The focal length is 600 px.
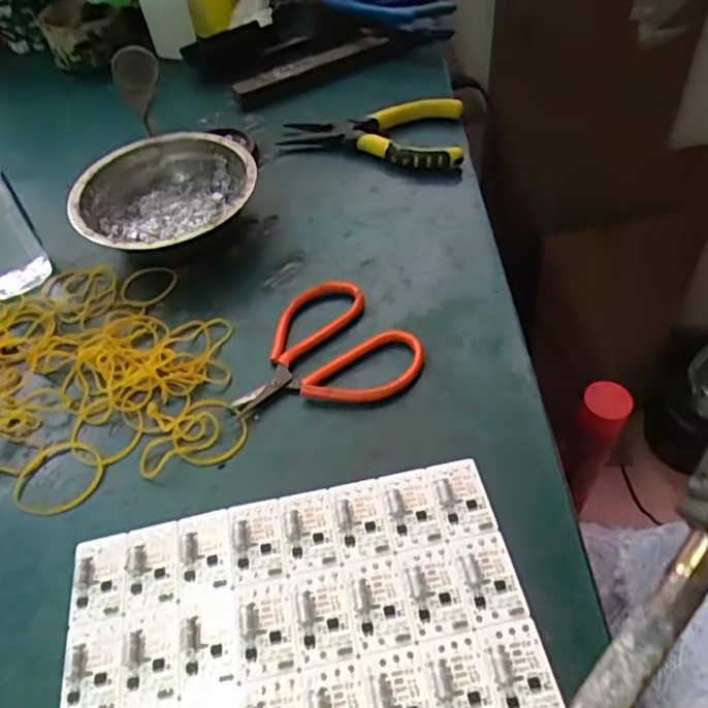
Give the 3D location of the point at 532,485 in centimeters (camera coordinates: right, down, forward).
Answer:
(9.0, 6.6, 30.3)

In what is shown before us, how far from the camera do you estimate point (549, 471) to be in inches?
12.09

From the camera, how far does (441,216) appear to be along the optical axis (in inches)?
16.81

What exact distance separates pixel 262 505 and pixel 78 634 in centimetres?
9.8

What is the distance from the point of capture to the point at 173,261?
417mm

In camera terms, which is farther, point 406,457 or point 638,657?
point 406,457

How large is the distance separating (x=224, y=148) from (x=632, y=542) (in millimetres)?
392

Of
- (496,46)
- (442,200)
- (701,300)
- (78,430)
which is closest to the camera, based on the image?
(78,430)

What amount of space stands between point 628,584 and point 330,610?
0.663 feet

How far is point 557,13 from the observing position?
0.597 m

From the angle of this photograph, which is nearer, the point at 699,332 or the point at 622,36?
the point at 622,36

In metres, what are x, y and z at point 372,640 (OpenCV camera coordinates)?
(0.008, 0.124, 0.260)

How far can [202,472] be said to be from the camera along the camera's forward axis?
32.0 cm

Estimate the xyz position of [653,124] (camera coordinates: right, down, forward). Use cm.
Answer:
(41.7, -32.0, 83.4)

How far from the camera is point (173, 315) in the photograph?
391mm

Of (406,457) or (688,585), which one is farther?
(406,457)

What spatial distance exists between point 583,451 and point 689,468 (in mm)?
168

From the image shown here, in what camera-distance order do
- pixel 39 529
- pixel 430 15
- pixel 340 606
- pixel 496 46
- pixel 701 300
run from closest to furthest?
pixel 340 606 → pixel 39 529 → pixel 430 15 → pixel 496 46 → pixel 701 300

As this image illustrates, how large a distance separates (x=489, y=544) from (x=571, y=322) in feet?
2.633

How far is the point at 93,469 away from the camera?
323 millimetres

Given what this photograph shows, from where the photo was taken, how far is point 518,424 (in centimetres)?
32.8

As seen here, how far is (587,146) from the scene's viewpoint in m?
0.881

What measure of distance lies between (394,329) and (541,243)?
56.9cm
